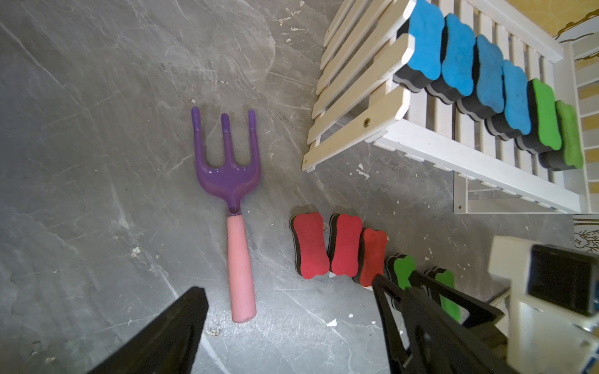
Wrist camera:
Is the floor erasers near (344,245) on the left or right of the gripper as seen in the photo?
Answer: That's right.
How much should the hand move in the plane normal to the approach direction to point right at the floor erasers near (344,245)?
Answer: To line the gripper up with the floor erasers near (344,245) in its own frame, it should move 2.2 inches right and 3.9 inches down.
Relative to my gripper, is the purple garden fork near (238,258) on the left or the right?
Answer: I'm going with left.
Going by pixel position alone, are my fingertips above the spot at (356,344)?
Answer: Yes.
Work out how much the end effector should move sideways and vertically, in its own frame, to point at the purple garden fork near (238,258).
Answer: It's 2.6 inches left and 3.2 inches down in the gripper's frame.
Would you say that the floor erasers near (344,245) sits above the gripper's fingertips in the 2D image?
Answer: Yes.
